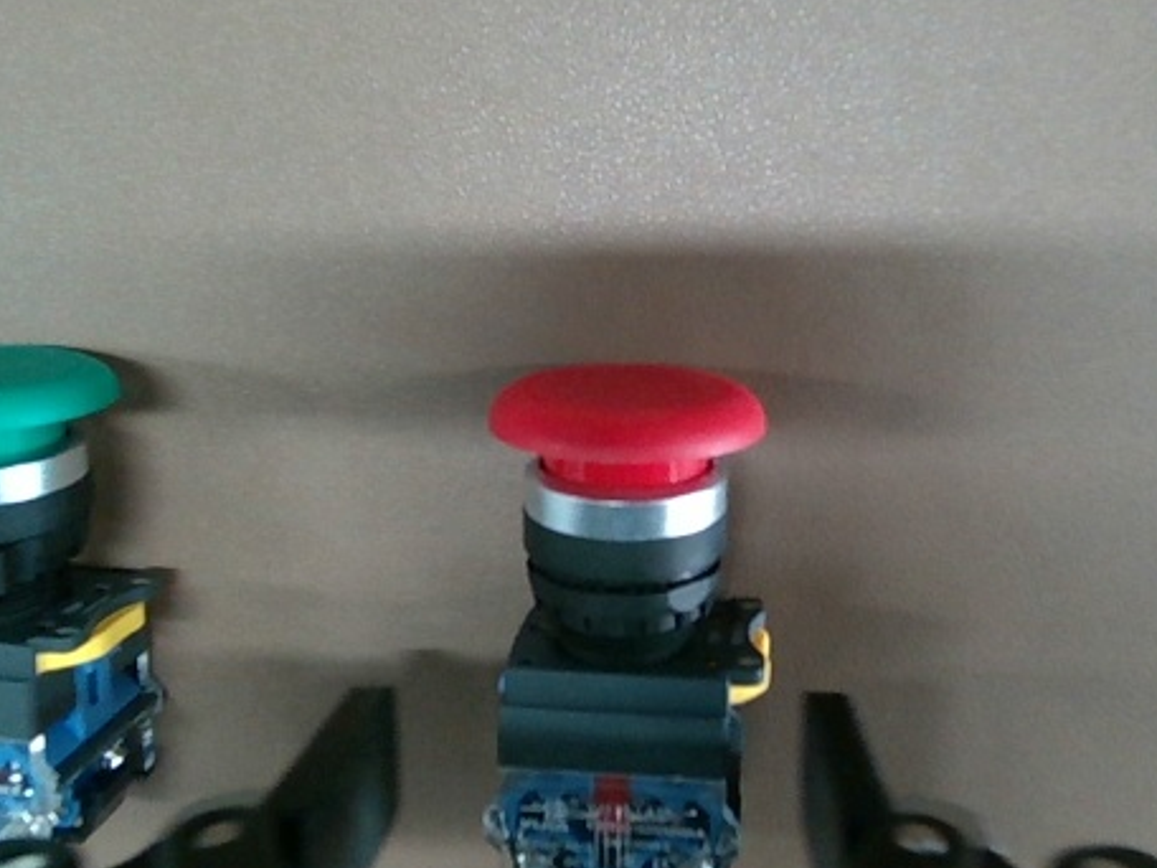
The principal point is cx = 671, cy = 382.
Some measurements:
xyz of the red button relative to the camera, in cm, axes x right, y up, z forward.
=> (-0.6, -0.6, 13.1)
